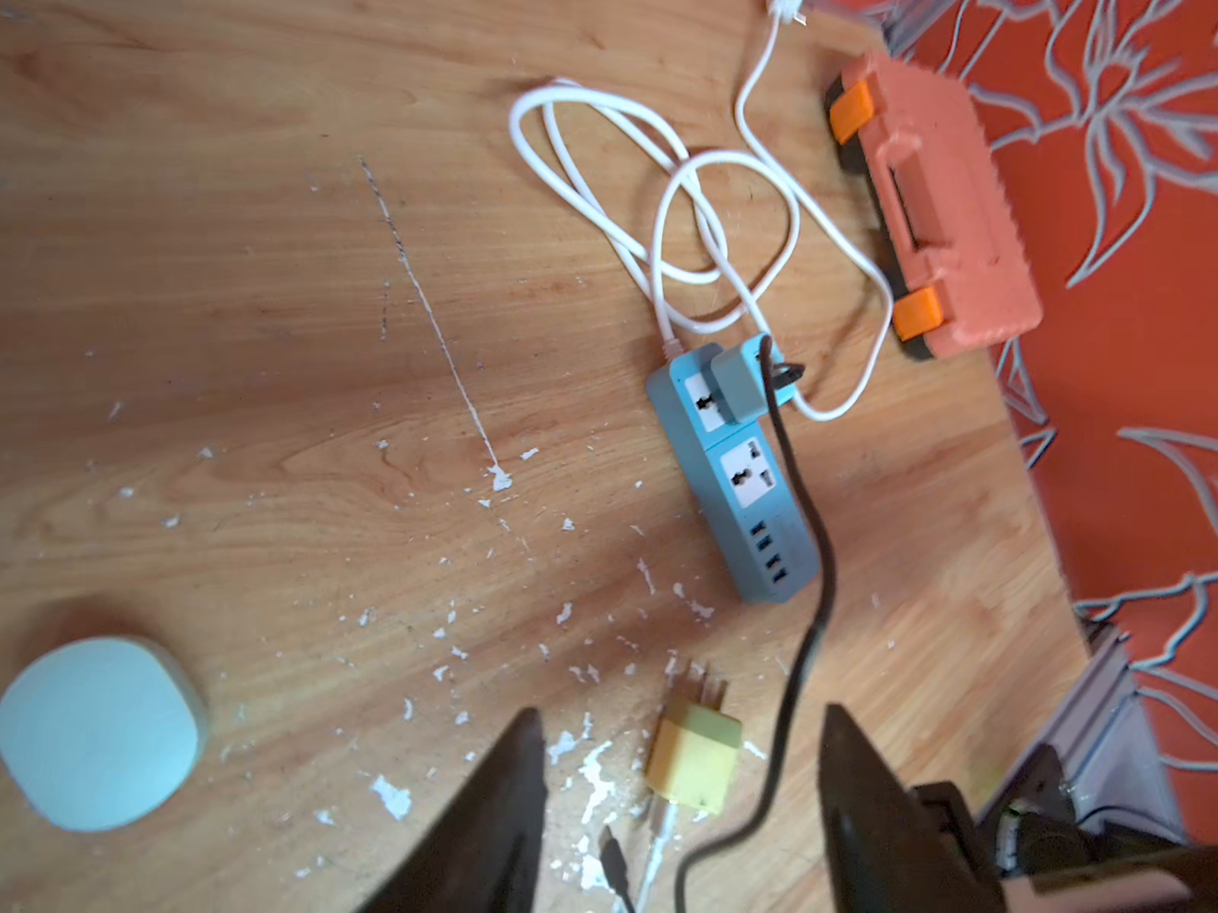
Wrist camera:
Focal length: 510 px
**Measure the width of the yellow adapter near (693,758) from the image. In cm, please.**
4.7

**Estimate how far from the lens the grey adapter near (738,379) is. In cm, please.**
29.4

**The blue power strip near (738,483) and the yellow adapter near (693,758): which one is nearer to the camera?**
yellow adapter

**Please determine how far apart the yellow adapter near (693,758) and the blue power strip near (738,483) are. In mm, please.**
146

